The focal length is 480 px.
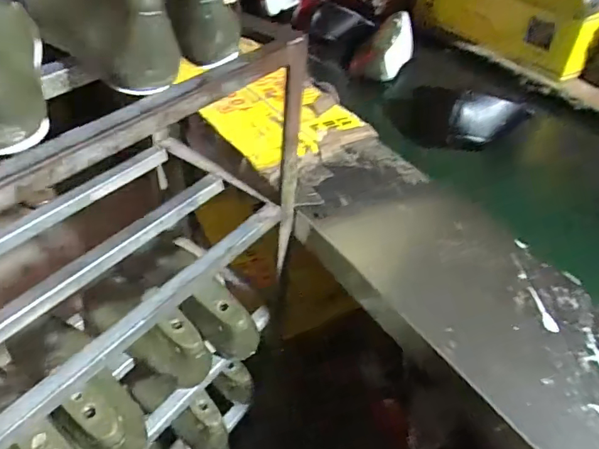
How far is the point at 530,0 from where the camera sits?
0.95 metres

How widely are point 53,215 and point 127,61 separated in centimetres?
32.5

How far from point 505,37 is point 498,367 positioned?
0.81 m

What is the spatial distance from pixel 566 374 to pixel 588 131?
543mm

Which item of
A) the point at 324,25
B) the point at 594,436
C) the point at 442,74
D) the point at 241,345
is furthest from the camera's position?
the point at 442,74

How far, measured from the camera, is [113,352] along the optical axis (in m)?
0.46

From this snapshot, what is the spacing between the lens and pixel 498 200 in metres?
1.16

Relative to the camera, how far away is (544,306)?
0.56 metres

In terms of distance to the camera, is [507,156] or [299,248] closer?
[299,248]

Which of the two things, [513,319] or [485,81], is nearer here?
[513,319]

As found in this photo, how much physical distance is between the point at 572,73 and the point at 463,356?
2.387ft

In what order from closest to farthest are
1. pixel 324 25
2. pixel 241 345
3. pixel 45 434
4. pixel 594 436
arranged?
pixel 594 436 < pixel 45 434 < pixel 241 345 < pixel 324 25

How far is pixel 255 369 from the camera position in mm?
1004

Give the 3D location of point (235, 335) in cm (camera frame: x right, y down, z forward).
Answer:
(-8.2, 14.3, 62.2)

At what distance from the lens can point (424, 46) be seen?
1.23m

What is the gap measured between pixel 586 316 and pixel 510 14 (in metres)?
0.72

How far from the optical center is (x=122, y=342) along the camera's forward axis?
465mm

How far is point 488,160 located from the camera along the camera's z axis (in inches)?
44.04

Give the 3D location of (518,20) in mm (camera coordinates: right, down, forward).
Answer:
(453, -422, 990)

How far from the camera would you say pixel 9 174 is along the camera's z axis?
294 millimetres

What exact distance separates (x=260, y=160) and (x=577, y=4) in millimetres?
647

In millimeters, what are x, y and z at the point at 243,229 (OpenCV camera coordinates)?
(-67, 5, 573)
